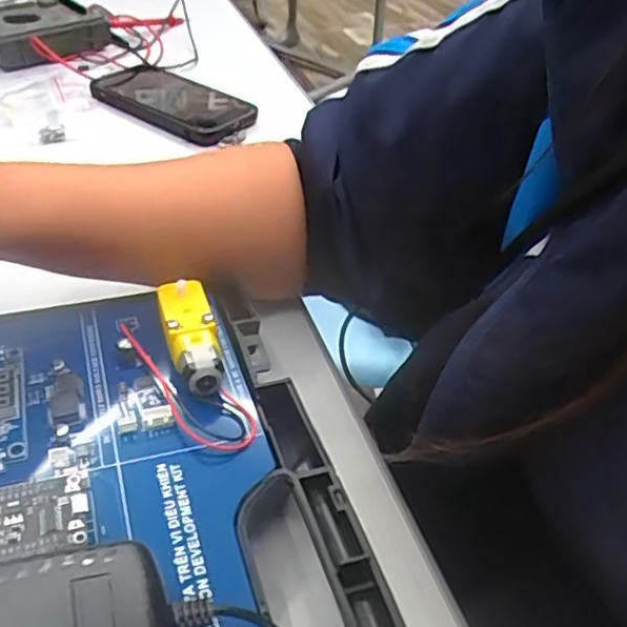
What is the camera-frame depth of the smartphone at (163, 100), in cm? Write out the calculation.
Edge pixels: (102, 76), (240, 131)
Physical size parallel to the image plane ≈ 13.7 cm
Apparent size = √((240 − 102)² + (131 − 76)²) = 149 px
Focal length ≈ 650 px
Depth = focal length × physical size ÷ apparent size = 650 × 13.7 ÷ 149 = 59.8 cm
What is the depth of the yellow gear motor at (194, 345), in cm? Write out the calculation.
Edge pixels: (178, 281), (208, 396)
Physical size parallel to the image plane ≈ 5.7 cm
Apparent size = √((208 − 178)² + (396 − 281)²) = 119 px
Depth = focal length × physical size ÷ apparent size = 650 × 5.7 ÷ 119 = 31.1 cm
